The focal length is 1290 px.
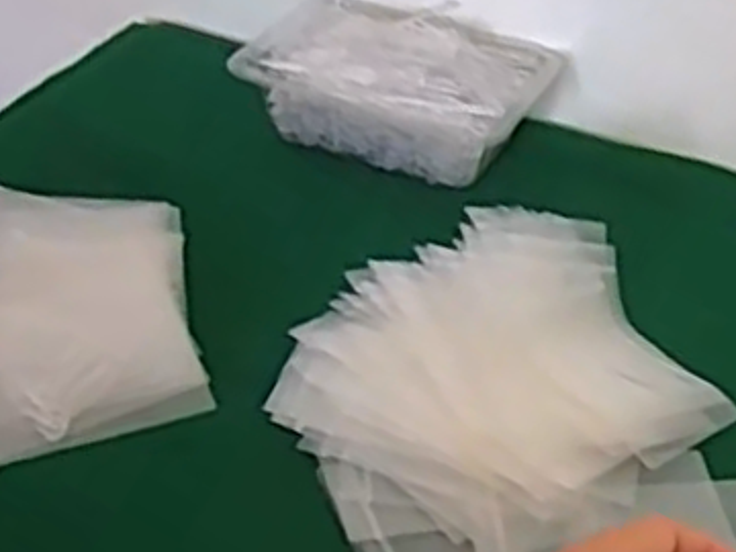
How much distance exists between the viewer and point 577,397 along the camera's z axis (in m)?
0.609

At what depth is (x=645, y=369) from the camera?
0.635 metres

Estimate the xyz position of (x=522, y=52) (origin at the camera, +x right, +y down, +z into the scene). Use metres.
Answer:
(0.096, -0.137, 0.807)

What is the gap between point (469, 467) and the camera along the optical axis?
0.575 meters

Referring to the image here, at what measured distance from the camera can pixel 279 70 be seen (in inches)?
31.16

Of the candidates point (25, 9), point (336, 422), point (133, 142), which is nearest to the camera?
point (336, 422)

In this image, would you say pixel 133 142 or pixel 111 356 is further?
pixel 133 142

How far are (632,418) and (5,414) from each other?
29.2 centimetres

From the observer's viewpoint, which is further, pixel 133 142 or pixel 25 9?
pixel 25 9

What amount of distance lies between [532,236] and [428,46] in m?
0.188

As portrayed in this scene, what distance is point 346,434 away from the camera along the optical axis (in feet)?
1.953

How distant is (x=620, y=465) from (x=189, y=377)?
210 millimetres

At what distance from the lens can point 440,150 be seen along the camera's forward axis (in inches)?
30.24

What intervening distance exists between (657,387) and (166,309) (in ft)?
0.808

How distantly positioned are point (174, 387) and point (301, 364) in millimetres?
61

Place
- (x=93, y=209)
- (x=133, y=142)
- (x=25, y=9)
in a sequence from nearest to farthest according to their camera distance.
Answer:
(x=93, y=209)
(x=133, y=142)
(x=25, y=9)

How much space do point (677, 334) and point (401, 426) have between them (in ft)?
0.555

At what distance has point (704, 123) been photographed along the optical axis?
0.828m

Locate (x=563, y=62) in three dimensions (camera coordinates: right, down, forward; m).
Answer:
(0.120, -0.130, 0.799)

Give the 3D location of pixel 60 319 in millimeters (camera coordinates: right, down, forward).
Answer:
(-149, 22, 641)

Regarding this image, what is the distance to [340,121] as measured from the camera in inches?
30.97

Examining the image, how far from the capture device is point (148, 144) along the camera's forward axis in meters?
0.799

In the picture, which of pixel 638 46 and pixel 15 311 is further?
pixel 638 46
